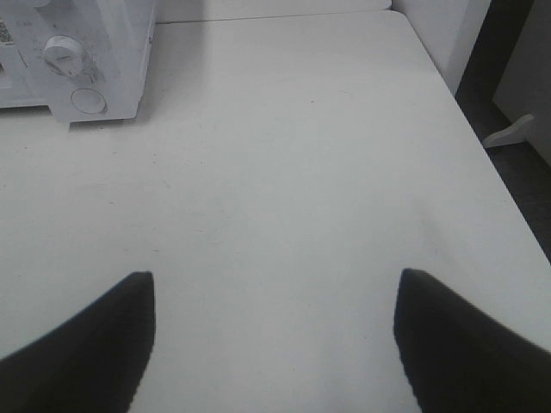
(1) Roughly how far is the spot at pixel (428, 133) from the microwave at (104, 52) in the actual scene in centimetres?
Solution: 37.2 cm
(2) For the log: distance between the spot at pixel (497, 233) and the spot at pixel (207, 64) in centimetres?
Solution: Approximately 43.0 cm.
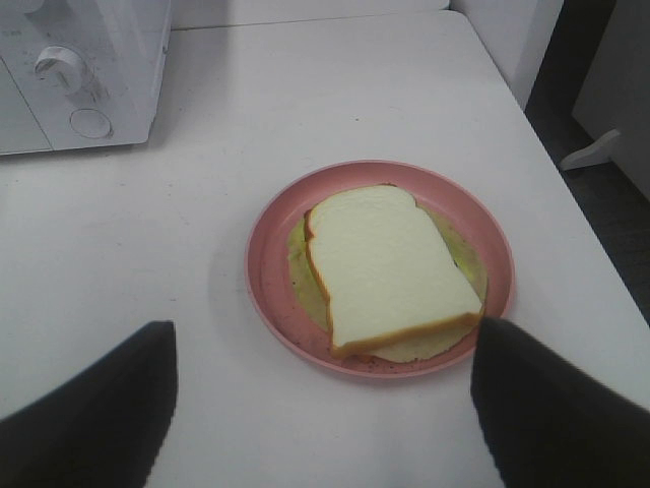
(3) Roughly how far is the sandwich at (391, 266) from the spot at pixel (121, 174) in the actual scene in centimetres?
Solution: 29.7 cm
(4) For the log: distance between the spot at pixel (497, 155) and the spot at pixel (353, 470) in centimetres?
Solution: Approximately 33.5 cm.
